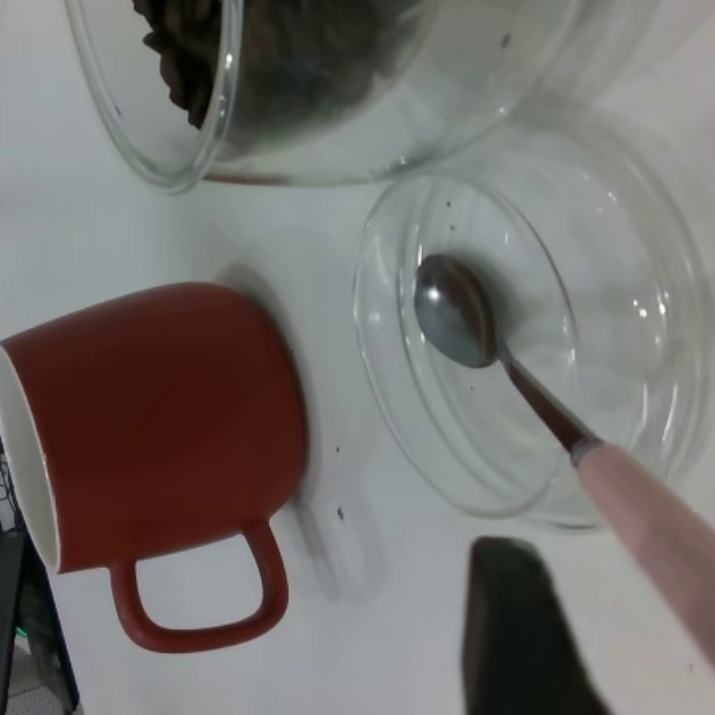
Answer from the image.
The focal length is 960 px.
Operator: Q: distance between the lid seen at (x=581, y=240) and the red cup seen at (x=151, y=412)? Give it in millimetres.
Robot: 150
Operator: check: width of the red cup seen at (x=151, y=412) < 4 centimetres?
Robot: No.
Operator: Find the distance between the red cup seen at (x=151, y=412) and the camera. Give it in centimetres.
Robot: 29.9
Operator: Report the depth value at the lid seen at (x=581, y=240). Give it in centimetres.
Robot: 19.7
